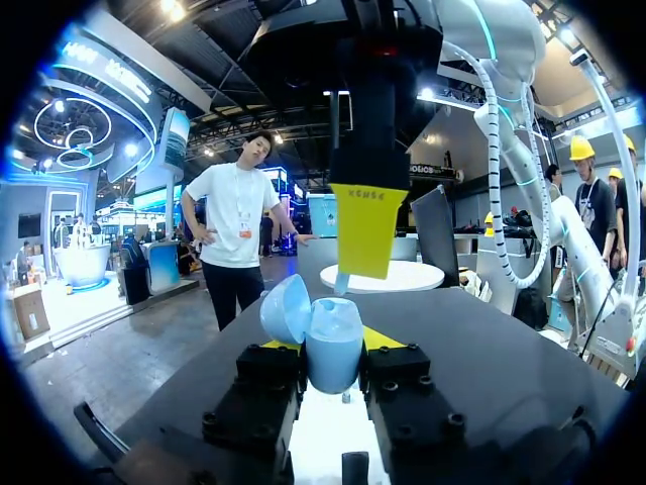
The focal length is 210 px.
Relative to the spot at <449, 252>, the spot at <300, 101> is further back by 3.58 meters.
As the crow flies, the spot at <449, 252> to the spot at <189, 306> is 2.68 meters.
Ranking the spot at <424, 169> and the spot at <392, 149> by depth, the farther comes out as the spot at <424, 169>.
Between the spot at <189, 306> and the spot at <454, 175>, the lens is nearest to the spot at <189, 306>.
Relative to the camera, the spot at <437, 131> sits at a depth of 4.79 meters.
